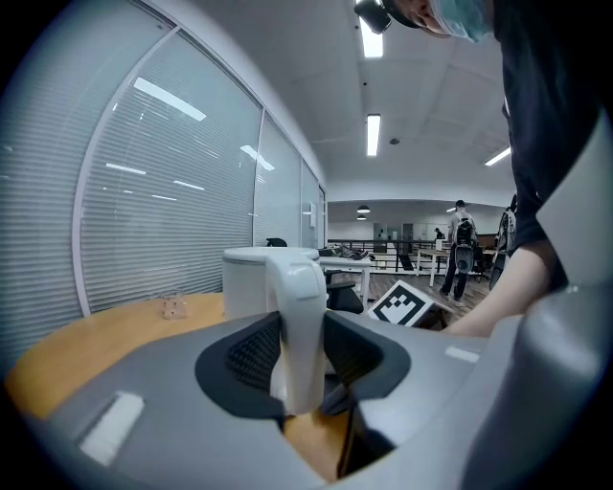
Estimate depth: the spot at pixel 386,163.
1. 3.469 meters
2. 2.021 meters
1.
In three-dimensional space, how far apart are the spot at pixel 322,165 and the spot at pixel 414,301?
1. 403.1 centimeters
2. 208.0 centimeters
1.
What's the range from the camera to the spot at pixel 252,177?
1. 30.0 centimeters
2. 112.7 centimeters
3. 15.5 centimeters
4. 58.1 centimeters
2.
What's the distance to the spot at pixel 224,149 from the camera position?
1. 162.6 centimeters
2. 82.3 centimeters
2.
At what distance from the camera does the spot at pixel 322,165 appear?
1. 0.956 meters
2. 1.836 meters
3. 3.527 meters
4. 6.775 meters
3.
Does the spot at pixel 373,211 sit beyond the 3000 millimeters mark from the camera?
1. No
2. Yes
2.
